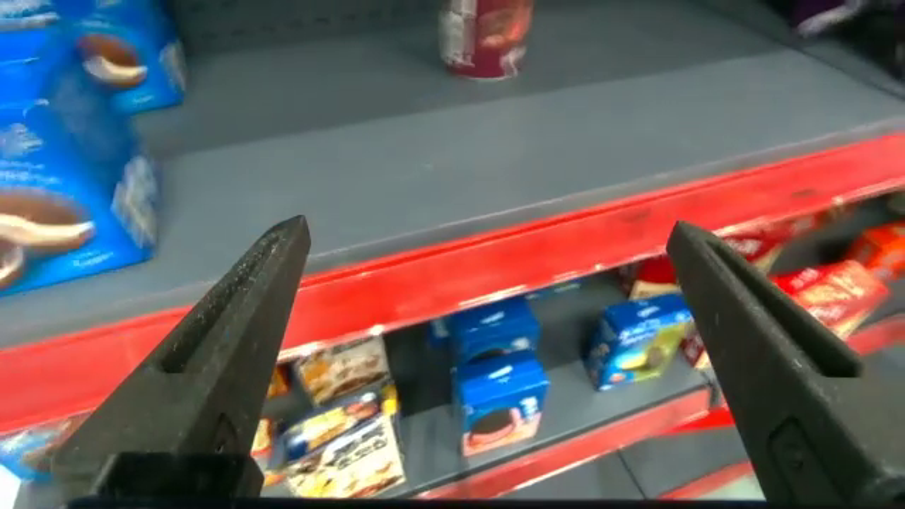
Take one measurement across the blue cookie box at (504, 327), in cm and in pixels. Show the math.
Physical span ≈ 9.6 cm
Edges: (453, 340), (536, 320)
Span in pixels = √((536 − 453)² + (340 − 320)²) = 85 px
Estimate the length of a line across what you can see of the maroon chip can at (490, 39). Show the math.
Physical span ≈ 6.0 cm
Edges: (441, 39), (523, 39)
Span in pixels = 523 − 441 = 82 px
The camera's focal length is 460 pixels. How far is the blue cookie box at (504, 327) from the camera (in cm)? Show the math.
Distance = focal length × physical span / span in pixels = 460 × 9.6 / 85 = 52.0 cm
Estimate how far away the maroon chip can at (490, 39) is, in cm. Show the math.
Distance = focal length × physical span / span in pixels = 460 × 6.0 / 82 = 33.7 cm
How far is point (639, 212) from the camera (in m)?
0.264
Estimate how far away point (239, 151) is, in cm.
28.6
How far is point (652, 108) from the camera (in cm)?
32.5
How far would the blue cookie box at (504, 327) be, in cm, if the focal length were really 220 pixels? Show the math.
Distance = focal length × physical span / span in pixels = 220 × 9.6 / 85 = 24.8 cm
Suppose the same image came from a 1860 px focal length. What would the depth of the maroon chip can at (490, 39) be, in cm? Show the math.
Distance = focal length × physical span / span in pixels = 1860 × 6.0 / 82 = 136.1 cm
